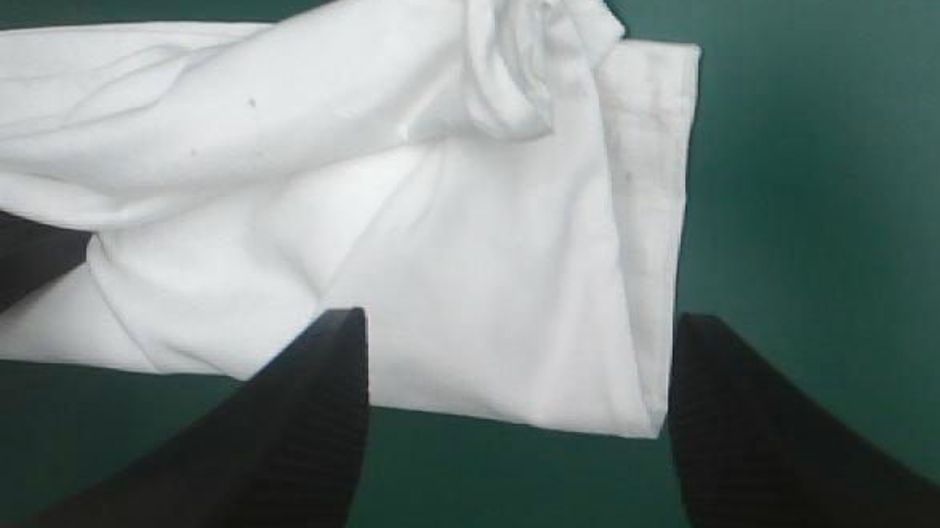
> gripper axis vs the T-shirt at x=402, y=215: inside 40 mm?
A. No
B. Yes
A.
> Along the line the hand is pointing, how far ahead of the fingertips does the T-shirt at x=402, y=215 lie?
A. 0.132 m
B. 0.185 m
A.
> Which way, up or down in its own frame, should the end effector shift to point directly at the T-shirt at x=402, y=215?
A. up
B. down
B.
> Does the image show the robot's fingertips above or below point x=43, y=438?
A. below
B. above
B.
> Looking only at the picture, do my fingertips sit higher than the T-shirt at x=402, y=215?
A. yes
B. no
B.
